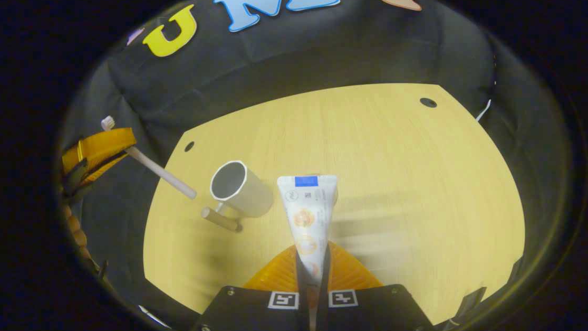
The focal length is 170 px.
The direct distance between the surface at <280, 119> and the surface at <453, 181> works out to 47.0 cm.
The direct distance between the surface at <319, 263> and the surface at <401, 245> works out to 16.3 cm.
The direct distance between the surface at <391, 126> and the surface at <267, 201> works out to 32.1 cm.
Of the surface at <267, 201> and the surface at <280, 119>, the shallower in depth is the surface at <267, 201>.
